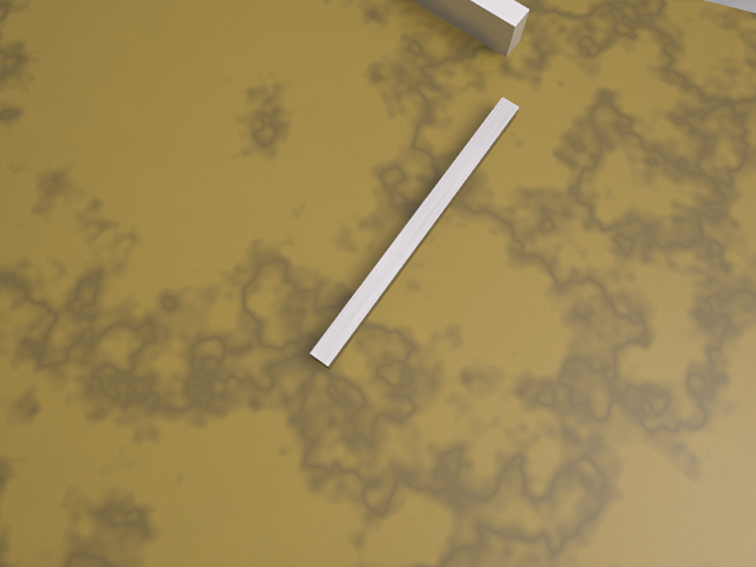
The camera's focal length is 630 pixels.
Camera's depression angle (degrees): 73
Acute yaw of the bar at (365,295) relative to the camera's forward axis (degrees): 36
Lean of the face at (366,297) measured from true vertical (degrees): 90
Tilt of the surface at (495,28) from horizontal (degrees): 90
